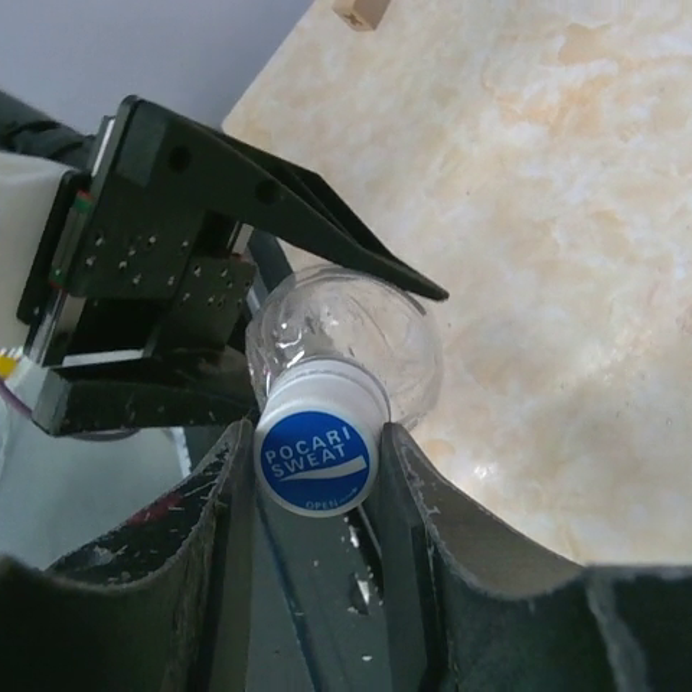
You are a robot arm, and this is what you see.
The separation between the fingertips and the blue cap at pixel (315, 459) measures 1 centimeter.
